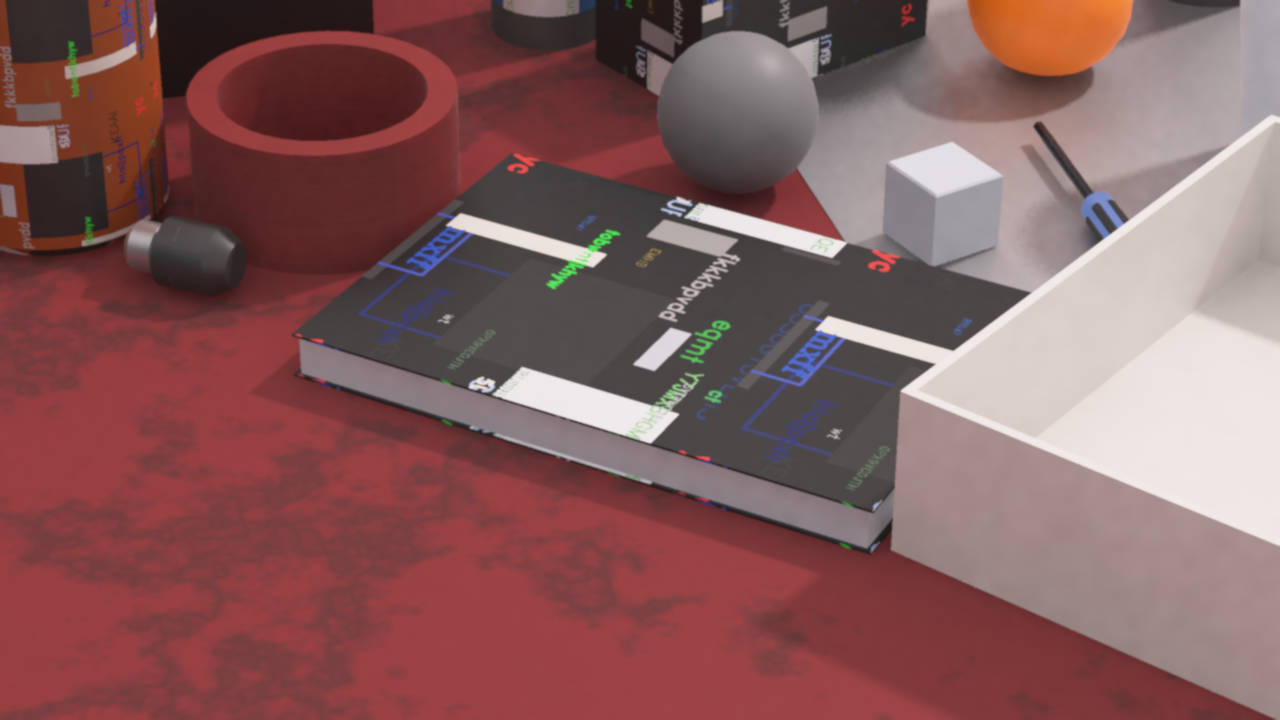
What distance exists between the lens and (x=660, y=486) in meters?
1.031

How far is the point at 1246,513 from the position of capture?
3.336 ft

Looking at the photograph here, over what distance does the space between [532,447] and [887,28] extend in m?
0.319

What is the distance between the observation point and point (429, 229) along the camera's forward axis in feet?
3.734

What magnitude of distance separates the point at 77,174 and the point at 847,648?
0.346 meters

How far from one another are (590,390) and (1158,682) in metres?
0.214

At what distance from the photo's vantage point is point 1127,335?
3.554ft

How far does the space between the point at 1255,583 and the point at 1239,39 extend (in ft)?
1.447

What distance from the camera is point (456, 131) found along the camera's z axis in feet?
3.814

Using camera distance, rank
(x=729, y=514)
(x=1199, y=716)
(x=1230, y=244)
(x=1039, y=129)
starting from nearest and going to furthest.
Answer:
1. (x=1199, y=716)
2. (x=729, y=514)
3. (x=1230, y=244)
4. (x=1039, y=129)

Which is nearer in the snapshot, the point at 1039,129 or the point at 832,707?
the point at 832,707

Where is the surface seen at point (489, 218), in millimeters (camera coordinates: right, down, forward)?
(-53, -50, 1145)

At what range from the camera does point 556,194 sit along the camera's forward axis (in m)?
1.160

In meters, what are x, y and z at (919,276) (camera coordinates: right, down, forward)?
(0.096, -0.029, 1.113)

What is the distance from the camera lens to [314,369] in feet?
3.553

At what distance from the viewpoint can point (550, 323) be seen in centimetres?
108.5

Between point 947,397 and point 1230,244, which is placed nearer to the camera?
point 947,397
